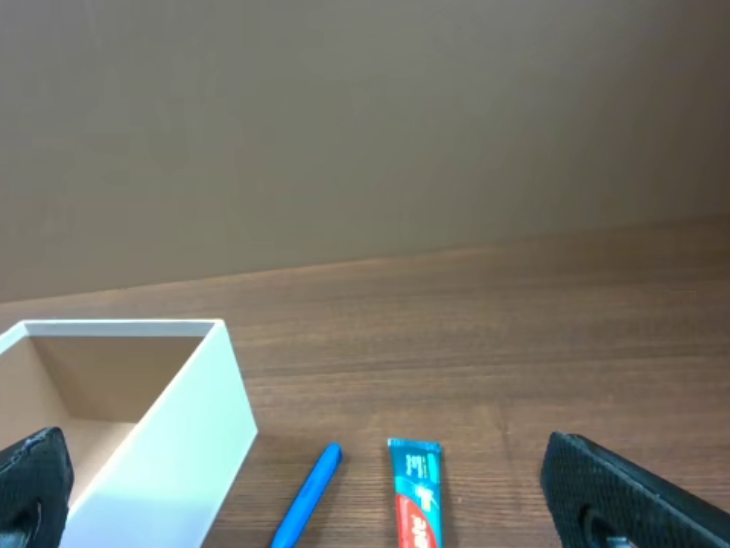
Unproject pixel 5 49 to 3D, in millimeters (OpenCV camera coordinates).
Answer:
(-402, -251, 511)

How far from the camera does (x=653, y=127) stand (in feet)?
1.822

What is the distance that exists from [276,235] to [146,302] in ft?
0.609

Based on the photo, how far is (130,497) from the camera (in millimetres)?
224

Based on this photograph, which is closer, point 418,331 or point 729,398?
point 729,398

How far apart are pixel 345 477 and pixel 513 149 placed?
0.405 meters

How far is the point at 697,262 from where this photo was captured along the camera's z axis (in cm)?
51.7

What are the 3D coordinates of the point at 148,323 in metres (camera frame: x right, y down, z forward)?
(-0.154, 0.035, 0.338)

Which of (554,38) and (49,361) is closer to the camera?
(49,361)

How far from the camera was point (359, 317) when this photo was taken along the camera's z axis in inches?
19.90

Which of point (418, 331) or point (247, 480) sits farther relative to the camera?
point (418, 331)

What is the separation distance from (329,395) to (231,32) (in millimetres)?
384

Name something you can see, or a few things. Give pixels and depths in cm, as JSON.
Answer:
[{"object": "blue razor", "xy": [311, 495], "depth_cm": 29.7}, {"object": "plain brown wall", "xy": [324, 137], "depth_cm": 56.0}, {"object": "toothpaste tube", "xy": [417, 490], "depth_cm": 29.2}]

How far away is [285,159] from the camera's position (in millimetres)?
572

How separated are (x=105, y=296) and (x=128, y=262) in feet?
0.191

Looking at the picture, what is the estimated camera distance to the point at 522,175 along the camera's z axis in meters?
0.581

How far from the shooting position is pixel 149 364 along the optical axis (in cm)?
35.5

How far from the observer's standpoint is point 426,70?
1.726 feet
